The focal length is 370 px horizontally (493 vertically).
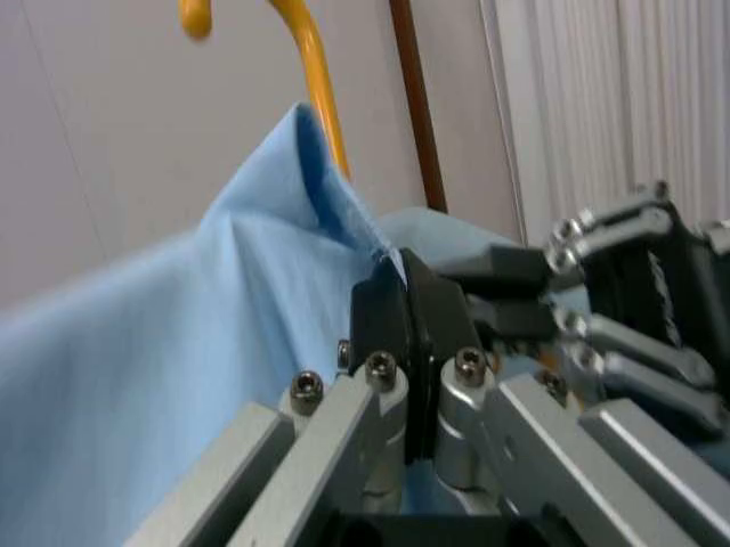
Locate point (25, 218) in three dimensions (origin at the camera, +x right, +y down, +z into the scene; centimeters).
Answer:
(-46.6, -5.9, 51.1)

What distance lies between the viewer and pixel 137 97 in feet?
1.961

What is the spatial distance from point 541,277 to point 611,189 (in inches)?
39.78

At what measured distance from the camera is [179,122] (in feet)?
2.068

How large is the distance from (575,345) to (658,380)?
0.106ft

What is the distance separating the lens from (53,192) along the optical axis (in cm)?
53.0

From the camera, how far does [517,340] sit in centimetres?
17.9

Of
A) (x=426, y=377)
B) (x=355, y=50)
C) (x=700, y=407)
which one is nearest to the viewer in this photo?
(x=426, y=377)

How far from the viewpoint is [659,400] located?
15.3 cm

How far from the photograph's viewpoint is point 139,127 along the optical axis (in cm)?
59.7

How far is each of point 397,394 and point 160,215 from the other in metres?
0.624

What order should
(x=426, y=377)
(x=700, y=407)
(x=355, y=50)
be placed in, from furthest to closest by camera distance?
(x=355, y=50), (x=700, y=407), (x=426, y=377)

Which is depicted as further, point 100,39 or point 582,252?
point 100,39

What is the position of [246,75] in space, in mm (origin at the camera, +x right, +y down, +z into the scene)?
(-217, -285, 702)

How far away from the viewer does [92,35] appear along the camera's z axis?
0.565 metres

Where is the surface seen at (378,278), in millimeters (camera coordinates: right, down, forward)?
(6, 1, 132)

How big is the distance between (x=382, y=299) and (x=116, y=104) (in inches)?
25.25

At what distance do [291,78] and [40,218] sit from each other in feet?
1.505

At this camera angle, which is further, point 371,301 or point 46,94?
point 46,94

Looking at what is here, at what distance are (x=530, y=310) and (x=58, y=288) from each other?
617mm

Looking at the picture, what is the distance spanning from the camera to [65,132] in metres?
0.543

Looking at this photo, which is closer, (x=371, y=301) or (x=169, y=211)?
(x=371, y=301)

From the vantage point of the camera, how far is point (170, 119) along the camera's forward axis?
623mm
